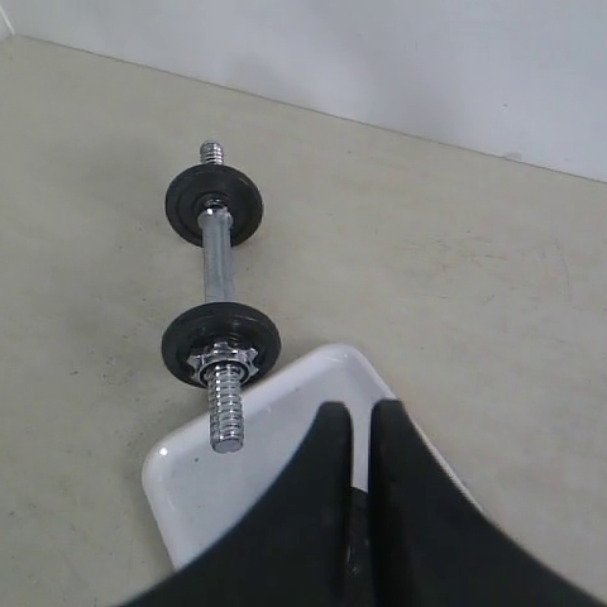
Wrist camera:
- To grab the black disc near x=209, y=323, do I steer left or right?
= left
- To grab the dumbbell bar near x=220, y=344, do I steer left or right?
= left
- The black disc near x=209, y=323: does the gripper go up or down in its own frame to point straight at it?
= down
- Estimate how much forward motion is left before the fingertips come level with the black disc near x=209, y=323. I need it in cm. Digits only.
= 32.4
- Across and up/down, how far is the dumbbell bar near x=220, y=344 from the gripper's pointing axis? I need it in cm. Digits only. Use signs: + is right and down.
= (-10.6, 14.0)
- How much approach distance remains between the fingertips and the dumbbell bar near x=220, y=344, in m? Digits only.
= 0.325
